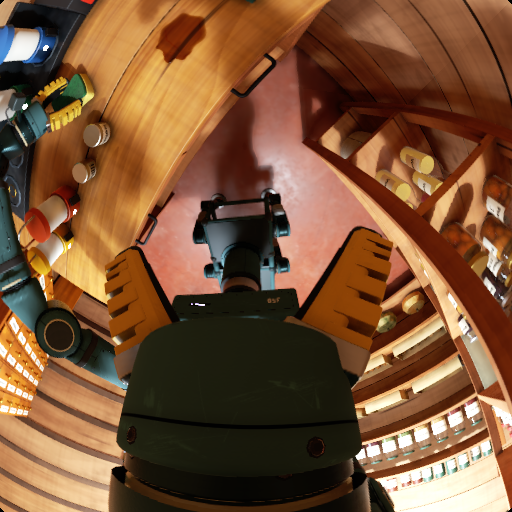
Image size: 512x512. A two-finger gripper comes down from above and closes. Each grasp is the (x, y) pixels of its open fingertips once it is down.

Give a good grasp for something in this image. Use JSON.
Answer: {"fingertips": [[98, 117], [103, 148]]}

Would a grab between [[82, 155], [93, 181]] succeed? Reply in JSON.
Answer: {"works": true}

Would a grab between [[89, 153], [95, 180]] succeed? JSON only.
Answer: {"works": true}

